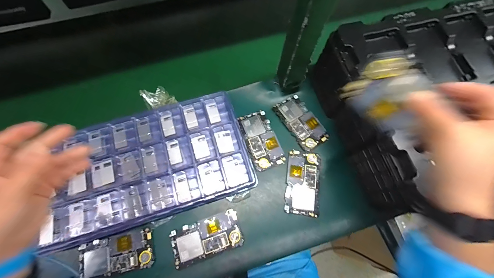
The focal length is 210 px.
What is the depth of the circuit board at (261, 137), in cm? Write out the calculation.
Endpoints: (249, 114), (272, 166)
Real size ≈ 12.2 cm
Size in pixels = √((272 - 249)² + (166 - 114)²) = 57 px
Depth = focal length × real size / size in pixels = 210 × 12.2 / 57 = 44.9 cm
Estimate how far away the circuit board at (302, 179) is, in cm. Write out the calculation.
Endpoints: (303, 151), (301, 215)
Real size ≈ 12.7 cm
Size in pixels = √((303 - 301)² + (215 - 151)²) = 64 px
Depth = focal length × real size / size in pixels = 210 × 12.7 / 64 = 41.7 cm
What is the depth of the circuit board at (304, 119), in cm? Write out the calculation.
Endpoints: (284, 100), (318, 145)
Real size ≈ 12.5 cm
Size in pixels = √((318 - 284)² + (145 - 100)²) = 56 px
Depth = focal length × real size / size in pixels = 210 × 12.5 / 56 = 46.9 cm
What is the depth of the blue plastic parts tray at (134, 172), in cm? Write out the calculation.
Endpoints: (38, 239), (255, 173)
Real size ≈ 43.5 cm
Size in pixels = √((255 - 38)² + (239 - 173)²) = 227 px
Depth = focal length × real size / size in pixels = 210 × 43.5 / 227 = 40.2 cm
